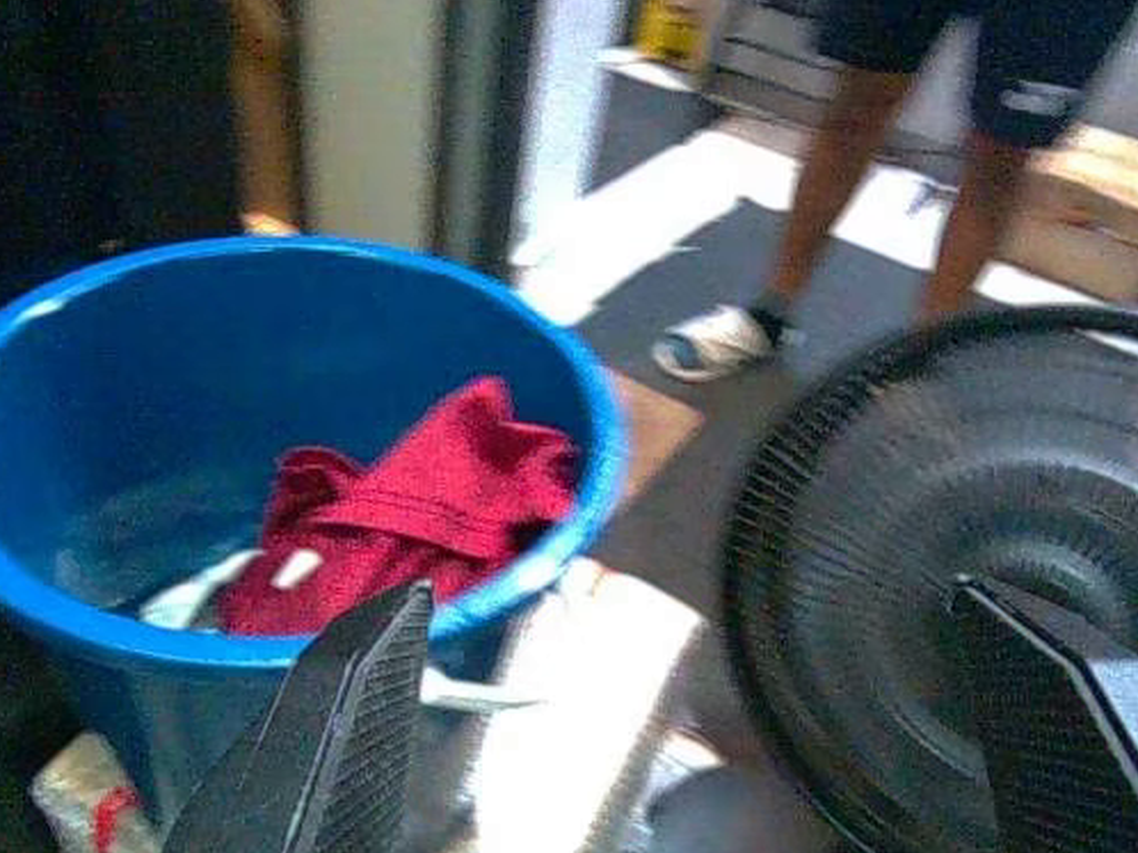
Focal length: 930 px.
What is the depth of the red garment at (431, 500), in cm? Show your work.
Physical size ≈ 18.6 cm
Endpoints: (245, 572), (572, 447)
Apparent size = √((572 - 245)² + (572 - 447)²) = 350 px
Distance = focal length · physical size / apparent size = 930 · 18.6 / 350 = 49.4 cm
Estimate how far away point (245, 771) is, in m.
0.08
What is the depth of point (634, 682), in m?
0.75
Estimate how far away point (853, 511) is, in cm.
51.5
